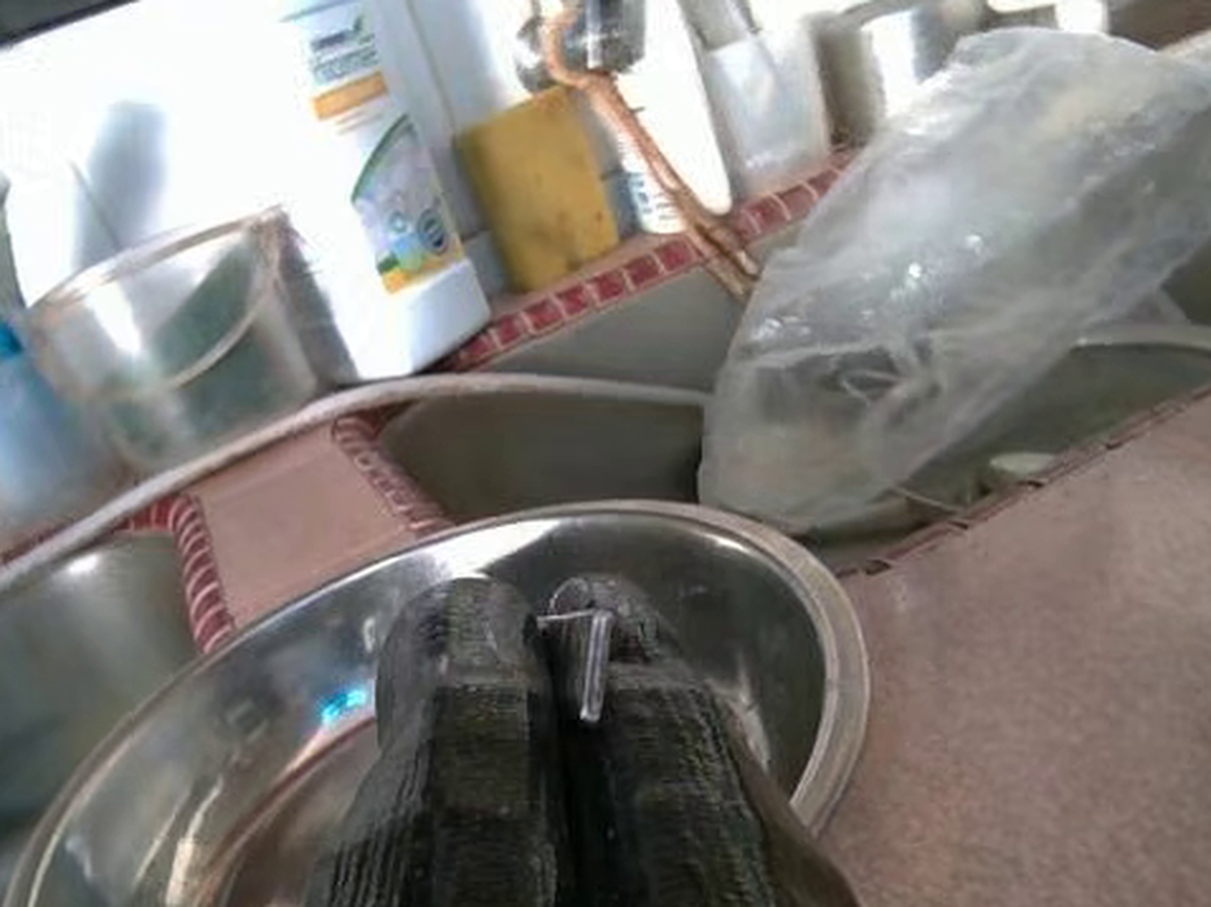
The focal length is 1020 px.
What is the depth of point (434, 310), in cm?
49.7
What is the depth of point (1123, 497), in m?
0.202
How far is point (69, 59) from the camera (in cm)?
50.3
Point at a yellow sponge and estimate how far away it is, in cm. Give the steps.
Location: (533, 163)
Edges: (509, 109), (573, 269)
Apparent size = √((573 - 509)² + (269 - 109)²) = 172 px
Real size ≈ 9.0 cm
Depth = focal length × real size / apparent size = 1020 × 9.0 / 172 = 53.4 cm
